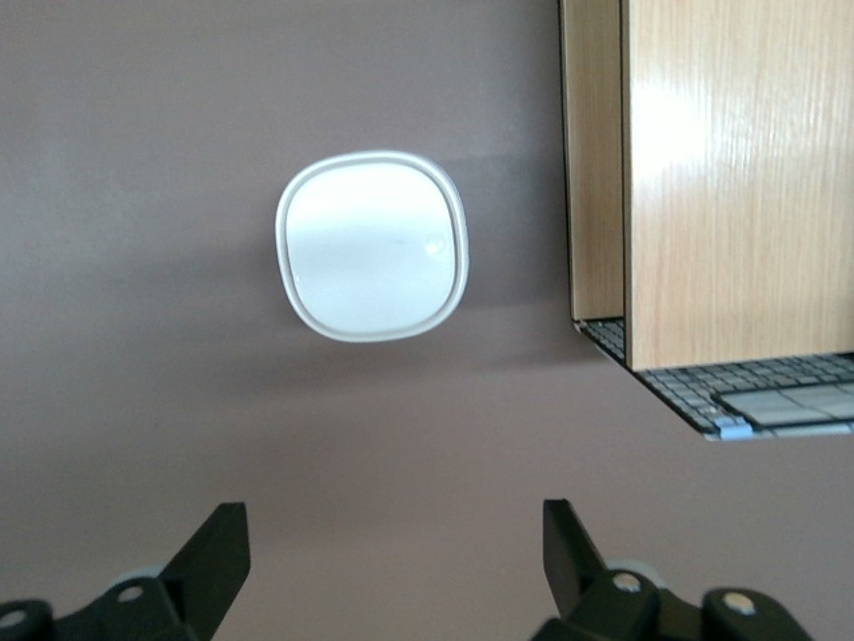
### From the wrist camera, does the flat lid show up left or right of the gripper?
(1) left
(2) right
1

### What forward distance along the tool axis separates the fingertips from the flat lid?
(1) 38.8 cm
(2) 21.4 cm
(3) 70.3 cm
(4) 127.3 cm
2

